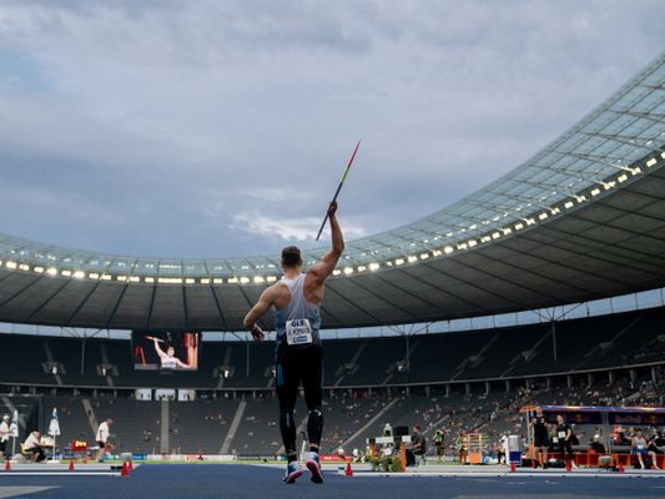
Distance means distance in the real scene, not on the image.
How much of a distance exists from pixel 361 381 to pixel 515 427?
17886 mm

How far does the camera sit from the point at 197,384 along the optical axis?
73.1m

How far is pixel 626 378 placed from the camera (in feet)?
195

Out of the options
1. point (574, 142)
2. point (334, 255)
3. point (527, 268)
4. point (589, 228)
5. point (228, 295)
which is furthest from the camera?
point (228, 295)

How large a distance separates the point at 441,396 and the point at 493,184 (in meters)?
31.0

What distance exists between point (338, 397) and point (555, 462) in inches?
1756

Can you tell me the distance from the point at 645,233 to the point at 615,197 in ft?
20.2

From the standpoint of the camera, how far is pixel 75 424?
66.4 meters

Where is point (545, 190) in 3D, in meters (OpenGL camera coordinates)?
(12.07, 3.35, -43.30)

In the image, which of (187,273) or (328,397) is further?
(328,397)

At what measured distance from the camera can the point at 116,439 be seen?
64812 mm

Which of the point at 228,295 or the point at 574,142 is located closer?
the point at 574,142

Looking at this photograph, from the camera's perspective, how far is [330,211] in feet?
22.7

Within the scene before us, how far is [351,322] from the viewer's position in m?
73.5

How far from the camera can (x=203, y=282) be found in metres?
61.9

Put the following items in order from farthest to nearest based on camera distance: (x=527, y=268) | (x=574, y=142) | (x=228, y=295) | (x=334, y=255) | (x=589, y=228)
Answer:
(x=228, y=295) → (x=527, y=268) → (x=589, y=228) → (x=574, y=142) → (x=334, y=255)

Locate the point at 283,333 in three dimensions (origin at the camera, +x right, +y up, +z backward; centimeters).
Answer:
(-45, -78, -705)

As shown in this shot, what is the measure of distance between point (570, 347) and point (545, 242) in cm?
1947

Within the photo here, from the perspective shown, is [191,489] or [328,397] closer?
[191,489]

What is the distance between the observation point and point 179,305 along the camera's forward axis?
67691 mm

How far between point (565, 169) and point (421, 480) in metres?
32.5

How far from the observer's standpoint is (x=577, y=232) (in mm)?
46524

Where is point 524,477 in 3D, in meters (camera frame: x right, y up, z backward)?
(3.78, -4.48, -15.05)
